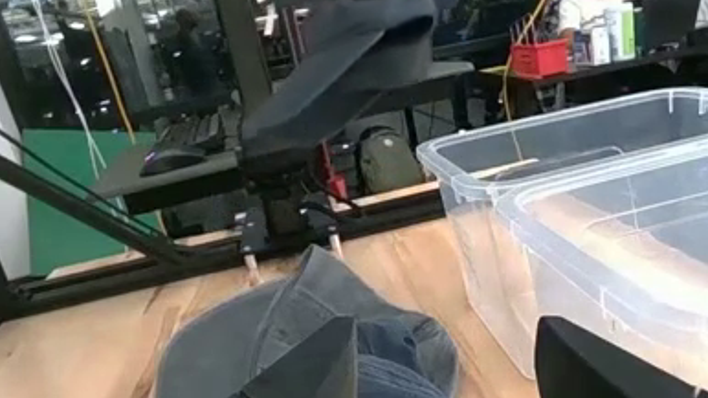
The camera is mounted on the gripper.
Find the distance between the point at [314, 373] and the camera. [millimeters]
80 millimeters, roughly.
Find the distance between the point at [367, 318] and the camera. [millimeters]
417 millimeters, roughly.
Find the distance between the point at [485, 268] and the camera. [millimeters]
401 millimeters, roughly.
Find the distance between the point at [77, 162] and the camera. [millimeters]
3574 millimeters, roughly.
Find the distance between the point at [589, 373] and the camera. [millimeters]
79 millimeters, roughly.
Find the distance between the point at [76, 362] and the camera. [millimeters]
596 millimeters, roughly.
